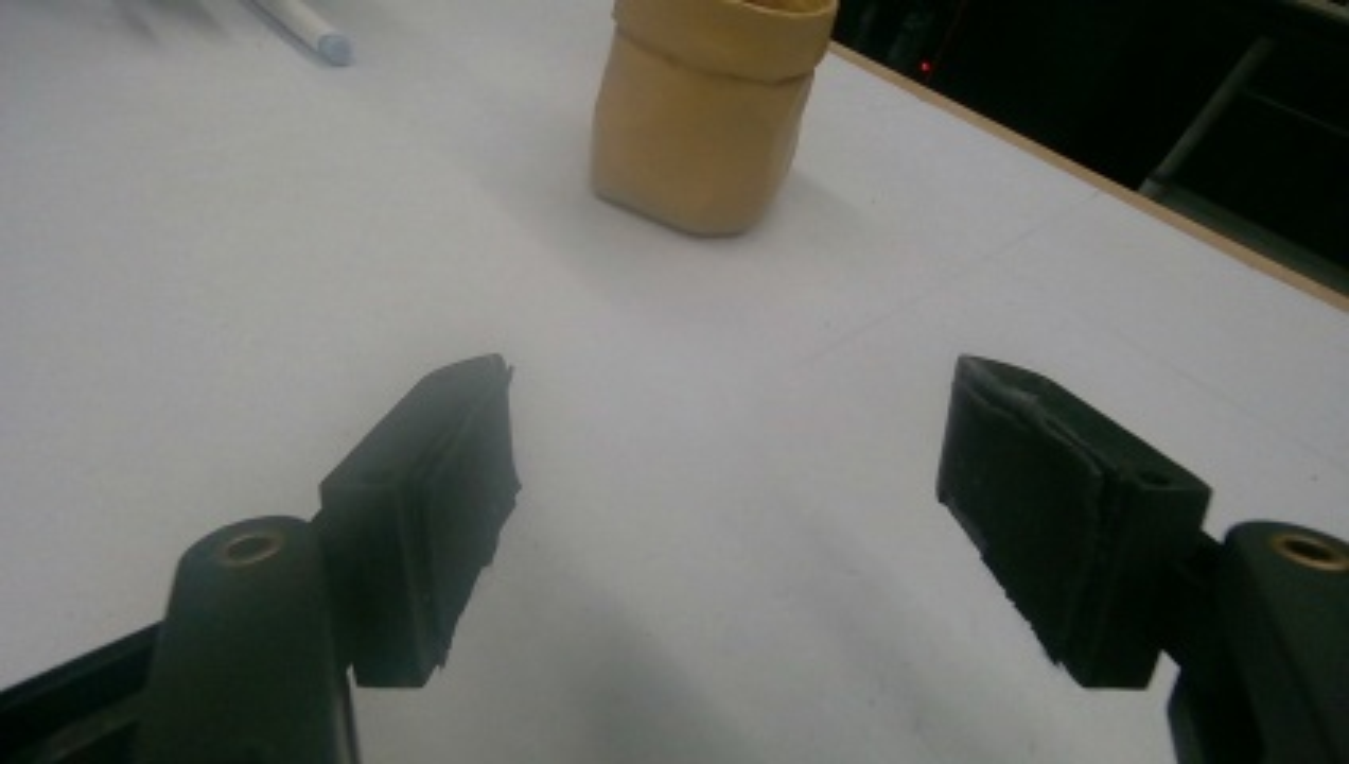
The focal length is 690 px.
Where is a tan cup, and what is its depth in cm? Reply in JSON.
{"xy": [714, 58], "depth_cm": 20.2}
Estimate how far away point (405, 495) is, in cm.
6.7
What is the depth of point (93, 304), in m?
0.165
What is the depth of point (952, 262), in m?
0.278
